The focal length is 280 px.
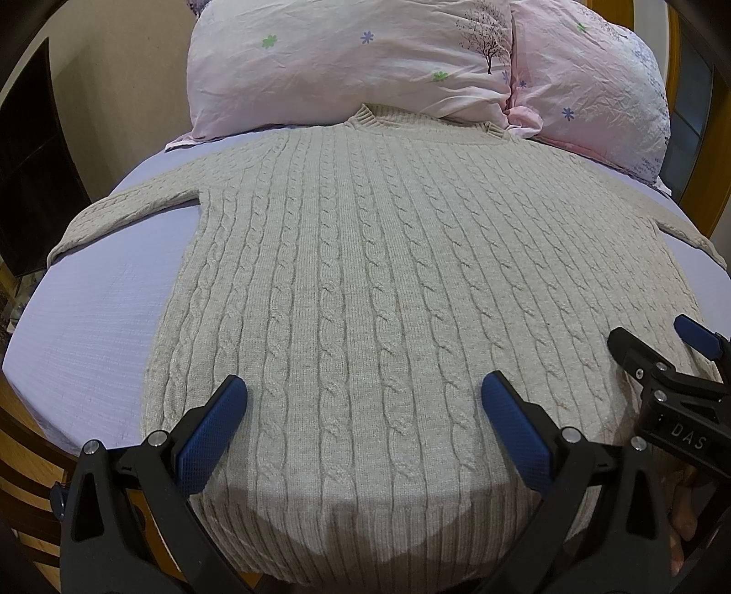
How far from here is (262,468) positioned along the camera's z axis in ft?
0.290

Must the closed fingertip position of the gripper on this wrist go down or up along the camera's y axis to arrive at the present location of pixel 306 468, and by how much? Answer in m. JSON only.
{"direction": "down", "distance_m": 0.029}

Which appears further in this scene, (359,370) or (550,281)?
(550,281)

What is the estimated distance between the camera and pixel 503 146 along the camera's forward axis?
0.948 feet

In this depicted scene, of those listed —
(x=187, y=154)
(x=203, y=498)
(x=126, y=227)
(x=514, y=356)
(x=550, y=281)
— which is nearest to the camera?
(x=203, y=498)

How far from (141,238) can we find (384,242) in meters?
0.219

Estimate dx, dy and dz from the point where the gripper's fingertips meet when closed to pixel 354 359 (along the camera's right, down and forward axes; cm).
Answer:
(-0.4, -0.8, -1.3)

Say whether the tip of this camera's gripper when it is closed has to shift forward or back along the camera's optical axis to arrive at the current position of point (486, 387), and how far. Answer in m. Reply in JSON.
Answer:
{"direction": "back", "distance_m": 0.028}

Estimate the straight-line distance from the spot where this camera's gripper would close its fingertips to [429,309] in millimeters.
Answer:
43

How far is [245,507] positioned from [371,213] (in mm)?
179

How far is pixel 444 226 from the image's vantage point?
174 millimetres

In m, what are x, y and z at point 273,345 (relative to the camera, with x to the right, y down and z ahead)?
(-0.041, 0.022, 0.121)

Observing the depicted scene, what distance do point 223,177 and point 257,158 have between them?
45 mm

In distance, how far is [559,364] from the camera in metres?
0.111

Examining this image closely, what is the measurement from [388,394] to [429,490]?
4.3 centimetres

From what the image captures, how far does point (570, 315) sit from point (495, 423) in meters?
0.084

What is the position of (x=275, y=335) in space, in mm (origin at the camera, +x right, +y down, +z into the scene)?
(-41, 18, 125)

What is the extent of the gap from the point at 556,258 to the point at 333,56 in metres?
0.358

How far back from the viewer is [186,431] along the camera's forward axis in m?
0.067

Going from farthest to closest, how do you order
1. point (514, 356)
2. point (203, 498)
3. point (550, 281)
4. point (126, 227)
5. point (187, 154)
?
point (187, 154), point (126, 227), point (550, 281), point (514, 356), point (203, 498)

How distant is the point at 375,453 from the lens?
9.3 centimetres

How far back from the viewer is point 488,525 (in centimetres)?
7.3

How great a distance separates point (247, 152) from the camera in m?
0.266

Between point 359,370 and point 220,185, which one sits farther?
point 220,185

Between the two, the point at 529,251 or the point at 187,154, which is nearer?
the point at 529,251

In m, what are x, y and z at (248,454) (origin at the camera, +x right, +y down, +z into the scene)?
(-0.045, 0.061, 0.091)

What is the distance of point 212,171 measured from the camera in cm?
24.0
